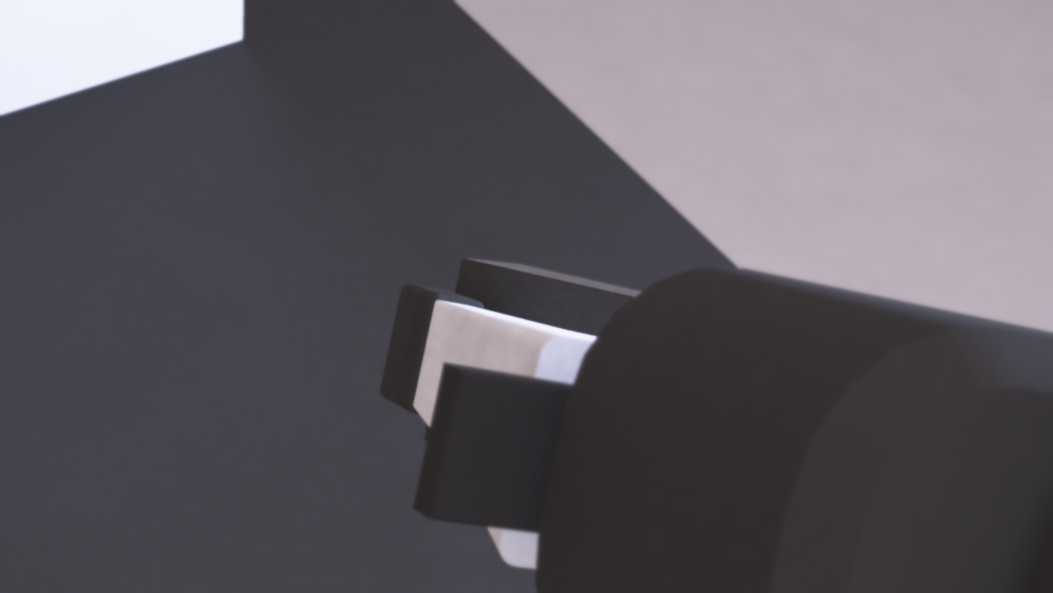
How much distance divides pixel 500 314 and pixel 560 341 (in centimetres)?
7.0

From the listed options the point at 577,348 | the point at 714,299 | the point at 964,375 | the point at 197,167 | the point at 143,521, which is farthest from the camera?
the point at 197,167

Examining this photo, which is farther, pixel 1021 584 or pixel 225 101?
pixel 225 101

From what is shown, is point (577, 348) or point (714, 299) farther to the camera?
point (577, 348)

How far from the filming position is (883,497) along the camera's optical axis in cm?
15.7

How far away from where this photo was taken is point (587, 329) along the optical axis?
30.5 cm

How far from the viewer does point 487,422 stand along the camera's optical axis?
0.200 meters

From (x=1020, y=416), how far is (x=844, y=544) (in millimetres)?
19

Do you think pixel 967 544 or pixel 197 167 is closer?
pixel 967 544

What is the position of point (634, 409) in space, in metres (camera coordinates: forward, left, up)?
(0.185, -0.010, -0.011)

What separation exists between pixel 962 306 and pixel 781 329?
1.926 meters

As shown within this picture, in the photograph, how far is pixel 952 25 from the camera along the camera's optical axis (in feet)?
7.973

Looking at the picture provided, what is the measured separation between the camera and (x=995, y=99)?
91.58 inches

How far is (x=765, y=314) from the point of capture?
0.180m

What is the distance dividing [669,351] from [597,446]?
1.3 centimetres

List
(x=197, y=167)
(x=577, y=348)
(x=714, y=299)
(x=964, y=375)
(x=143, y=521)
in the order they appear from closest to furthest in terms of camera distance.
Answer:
(x=964, y=375)
(x=714, y=299)
(x=577, y=348)
(x=143, y=521)
(x=197, y=167)

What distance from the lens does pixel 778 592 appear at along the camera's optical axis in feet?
0.520

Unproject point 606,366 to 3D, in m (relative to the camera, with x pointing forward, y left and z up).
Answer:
(0.193, -0.008, -0.007)

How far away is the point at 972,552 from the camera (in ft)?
0.529

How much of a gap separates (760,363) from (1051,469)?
0.027m

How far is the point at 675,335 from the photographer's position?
186 millimetres

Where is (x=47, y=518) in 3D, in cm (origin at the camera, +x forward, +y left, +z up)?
(67.7, 17.0, -7.9)

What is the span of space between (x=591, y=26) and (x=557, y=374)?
7.066 ft
